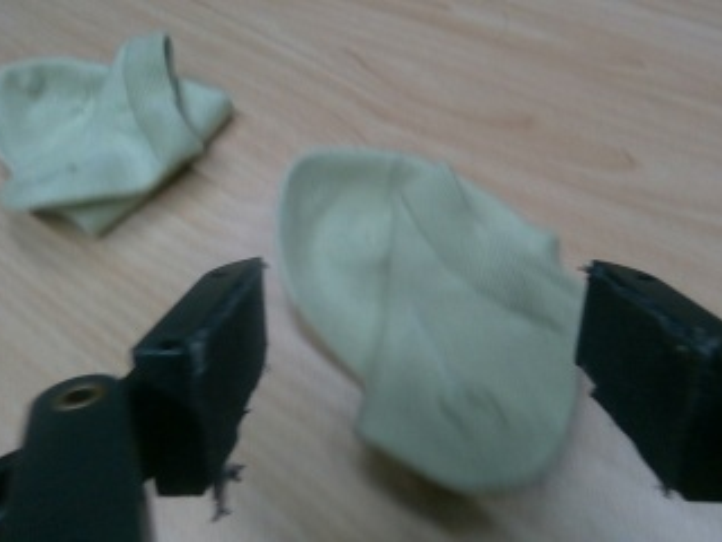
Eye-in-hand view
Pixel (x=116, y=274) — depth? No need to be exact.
17 cm.
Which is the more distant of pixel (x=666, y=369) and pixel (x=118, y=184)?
Pixel (x=118, y=184).
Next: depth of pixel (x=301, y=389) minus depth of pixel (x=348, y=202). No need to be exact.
-4 cm.
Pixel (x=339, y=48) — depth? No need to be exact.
24 cm.
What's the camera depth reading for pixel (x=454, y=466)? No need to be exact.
12 cm.
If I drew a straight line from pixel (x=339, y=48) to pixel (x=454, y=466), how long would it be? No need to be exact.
20 cm.
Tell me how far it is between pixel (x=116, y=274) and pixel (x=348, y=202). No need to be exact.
8 cm.
